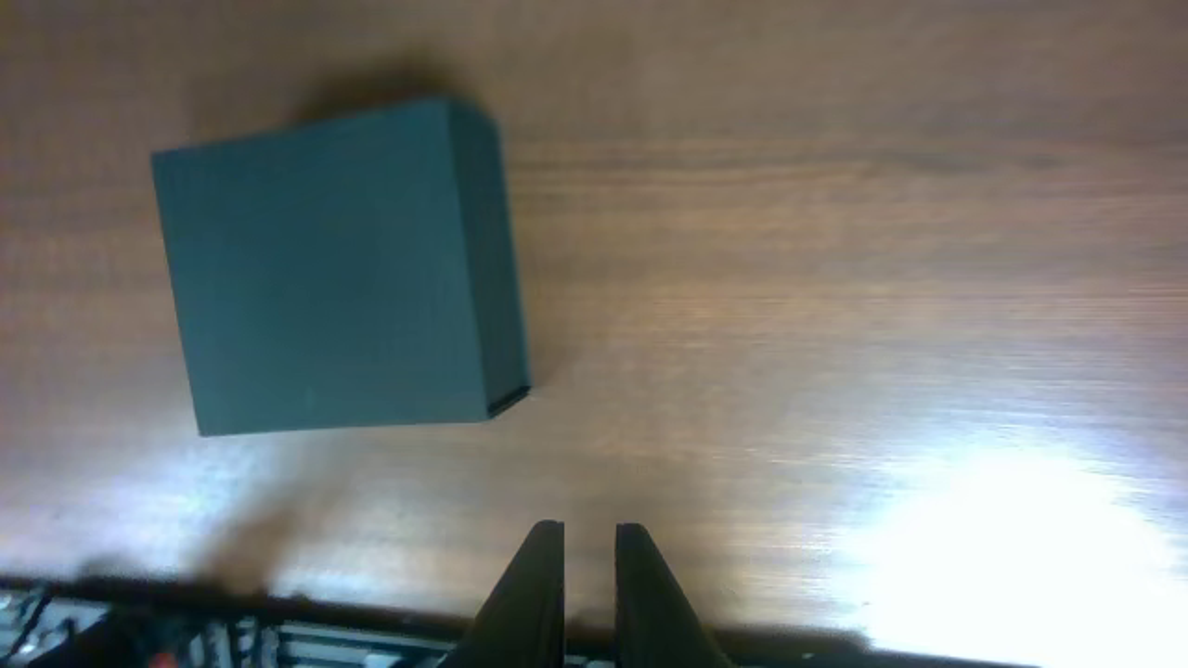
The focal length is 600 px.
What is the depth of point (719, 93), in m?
0.376
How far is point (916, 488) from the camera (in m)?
0.381
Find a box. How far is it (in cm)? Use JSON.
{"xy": [336, 225], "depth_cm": 35.0}
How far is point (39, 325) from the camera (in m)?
0.516
